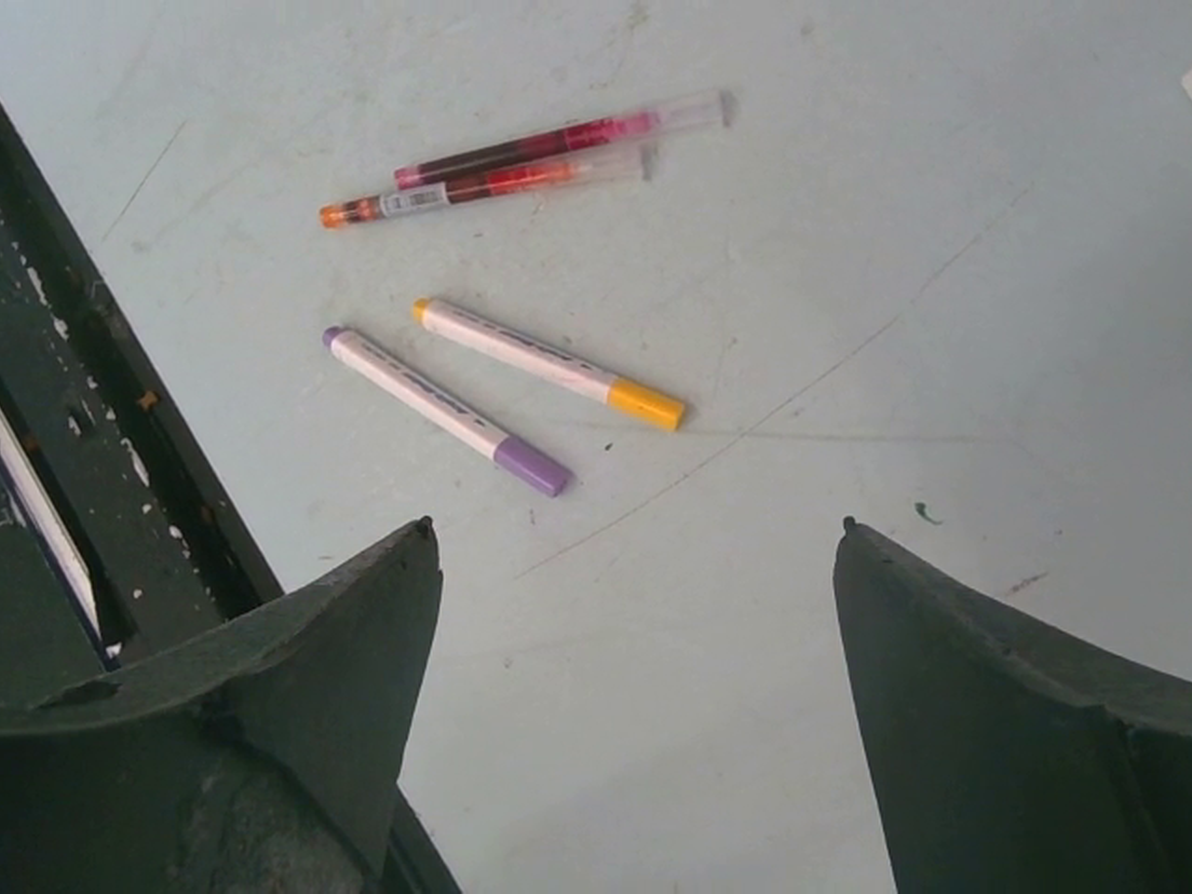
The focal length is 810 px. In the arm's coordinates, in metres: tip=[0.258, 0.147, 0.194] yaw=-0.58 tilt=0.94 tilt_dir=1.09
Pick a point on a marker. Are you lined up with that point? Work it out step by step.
Marker: at (513, 455)
Going straight down, the gripper lands at: (696, 507)
Error right in the image ~ -0.076 m
Error up in the image ~ 0.022 m
Image right, in the arm's axes = (cos(yaw), sin(yaw)) = (cos(-0.58), sin(-0.58)) = (0.836, -0.548)
Image up, in the arm's axes = (-sin(yaw), cos(yaw)) = (0.548, 0.836)
Move = error right * image right + error up * image up = -0.076 * (0.836, -0.548) + 0.022 * (0.548, 0.836) = (-0.051, 0.060) m
New position = tip + move = (0.258, 0.147) + (-0.051, 0.060) = (0.207, 0.207) m
Distance to move = sqrt((-0.051)**2 + 0.060**2) = 0.079 m
Lined up (within 0.02 m)? 0.079 >= 0.02, so no
